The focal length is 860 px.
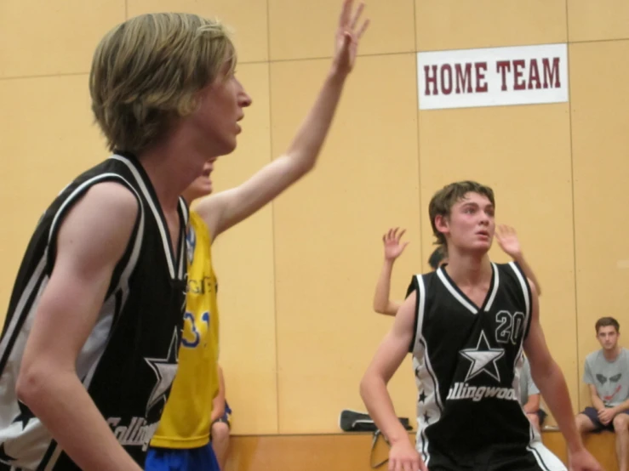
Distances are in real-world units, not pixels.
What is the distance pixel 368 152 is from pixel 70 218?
6.90 metres

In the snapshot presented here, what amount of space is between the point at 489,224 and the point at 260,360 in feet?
14.3

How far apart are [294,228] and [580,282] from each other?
108 inches

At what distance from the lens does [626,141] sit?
8.01 m

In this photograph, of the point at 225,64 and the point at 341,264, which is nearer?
the point at 225,64

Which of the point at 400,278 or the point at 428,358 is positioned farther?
the point at 400,278

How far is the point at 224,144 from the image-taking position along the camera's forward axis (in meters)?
1.88

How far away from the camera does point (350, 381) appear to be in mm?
8141

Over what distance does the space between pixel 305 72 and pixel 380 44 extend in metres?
0.78

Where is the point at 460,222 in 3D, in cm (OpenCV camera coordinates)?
(74, -7, 436)

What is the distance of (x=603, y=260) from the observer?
314 inches

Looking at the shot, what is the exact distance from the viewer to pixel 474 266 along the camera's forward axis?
422 cm

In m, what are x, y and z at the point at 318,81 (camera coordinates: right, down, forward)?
(0.04, -1.52, 8.44)

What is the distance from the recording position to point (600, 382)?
7.44 metres

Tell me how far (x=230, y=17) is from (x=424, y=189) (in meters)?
2.62

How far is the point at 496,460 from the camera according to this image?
149 inches

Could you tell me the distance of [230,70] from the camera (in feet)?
6.10

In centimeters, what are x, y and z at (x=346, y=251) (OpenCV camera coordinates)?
(31, 15, 826)

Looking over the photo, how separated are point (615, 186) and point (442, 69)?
1964mm

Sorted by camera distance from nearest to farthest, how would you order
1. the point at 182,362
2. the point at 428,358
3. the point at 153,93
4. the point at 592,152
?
the point at 153,93
the point at 182,362
the point at 428,358
the point at 592,152

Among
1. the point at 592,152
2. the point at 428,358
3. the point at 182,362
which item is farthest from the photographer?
the point at 592,152

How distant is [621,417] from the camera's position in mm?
7035
